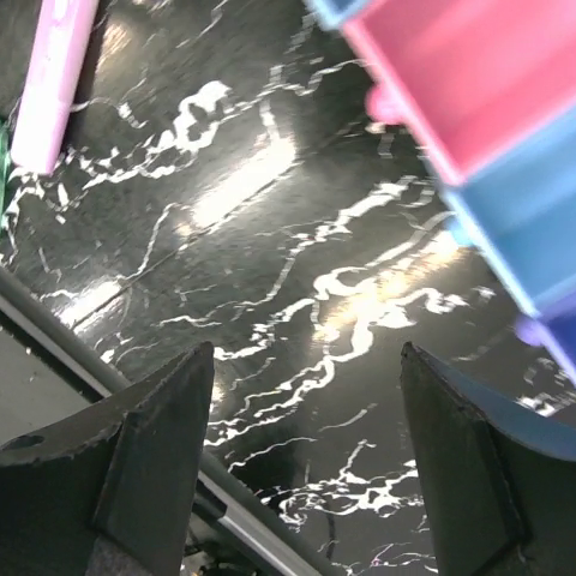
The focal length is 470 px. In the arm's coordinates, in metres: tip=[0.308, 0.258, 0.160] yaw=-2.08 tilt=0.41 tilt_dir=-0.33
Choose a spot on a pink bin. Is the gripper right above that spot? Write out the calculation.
Pink bin: pixel (474, 72)
Spot straight below the gripper: (326, 214)
Error right in the picture ≈ 0.075 m
Error up in the picture ≈ 0.077 m
Picture right, in the arm's axes = (cos(yaw), sin(yaw)) = (cos(-2.08), sin(-2.08)) = (-0.487, -0.873)
Picture up, in the arm's axes = (-sin(yaw), cos(yaw)) = (0.873, -0.487)
Move = error right × picture right + error up × picture up = 0.075 × (-0.487, -0.873) + 0.077 × (0.873, -0.487) = (0.031, -0.103) m
Goal = tip + move = (0.308, 0.258) + (0.031, -0.103) = (0.339, 0.155) m
Length of the move = √(0.031² + (-0.103)²) = 0.108 m
Lined up (within 0.02 m)? 0.108 ≥ 0.02, so no
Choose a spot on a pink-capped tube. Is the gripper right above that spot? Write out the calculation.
Pink-capped tube: pixel (66, 21)
Spot straight below the gripper: (326, 214)
Error right in the picture ≈ -0.128 m
Error up in the picture ≈ 0.102 m
Picture right, in the arm's axes = (cos(yaw), sin(yaw)) = (cos(-2.08), sin(-2.08)) = (-0.487, -0.873)
Picture up, in the arm's axes = (-sin(yaw), cos(yaw)) = (0.873, -0.487)
Move = error right × picture right + error up × picture up = -0.128 × (-0.487, -0.873) + 0.102 × (0.873, -0.487) = (0.151, 0.062) m
Goal = tip + move = (0.308, 0.258) + (0.151, 0.062) = (0.459, 0.320) m
Length of the move = √(0.151² + 0.062²) = 0.163 m
Lined up (within 0.02 m)? 0.163 ≥ 0.02, so no
